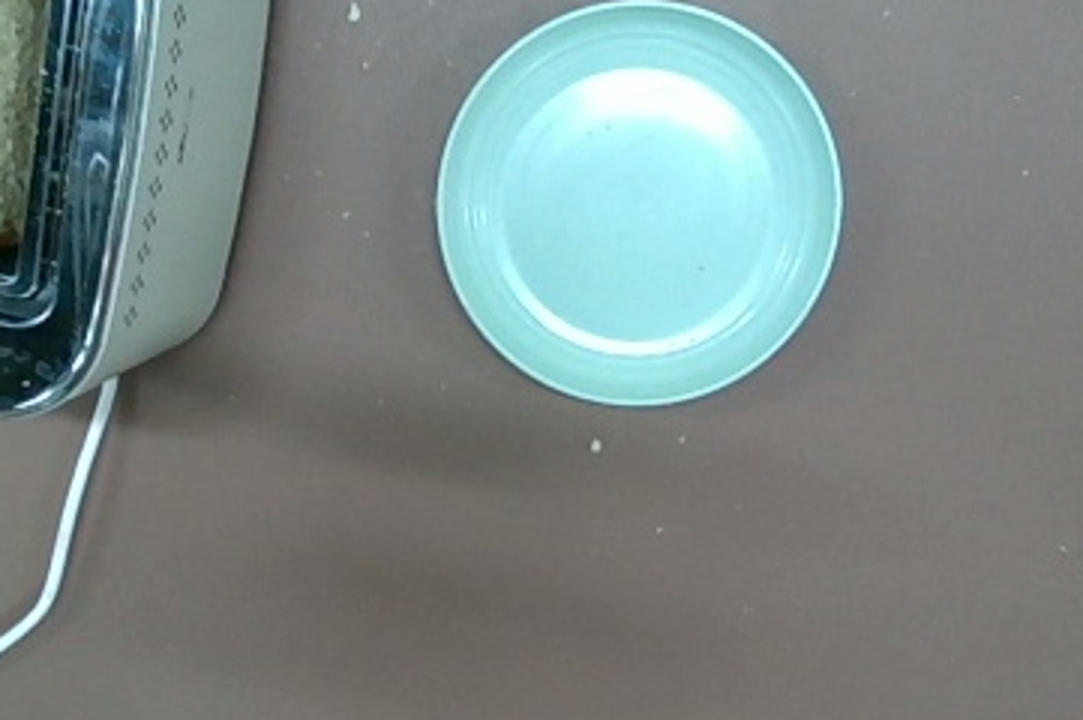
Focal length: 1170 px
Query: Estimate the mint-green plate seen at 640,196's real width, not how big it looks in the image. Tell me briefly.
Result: That'd be about 19.9 cm.
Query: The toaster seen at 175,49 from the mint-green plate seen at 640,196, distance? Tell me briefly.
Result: Somewhere around 24.1 cm.
